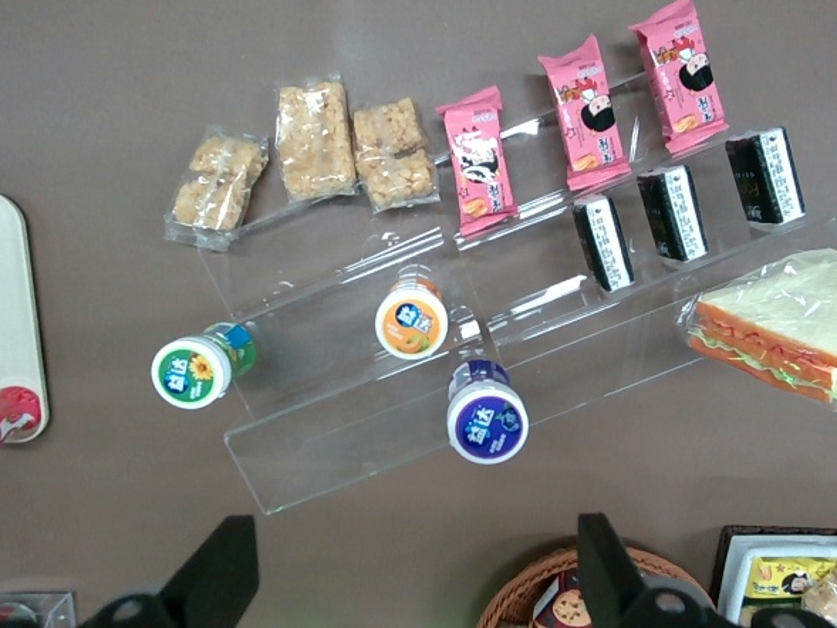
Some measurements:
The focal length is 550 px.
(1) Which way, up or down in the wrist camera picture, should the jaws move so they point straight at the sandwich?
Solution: up
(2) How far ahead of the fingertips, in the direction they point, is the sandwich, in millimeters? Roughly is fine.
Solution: 232
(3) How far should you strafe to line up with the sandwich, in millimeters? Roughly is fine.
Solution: 237 to the right
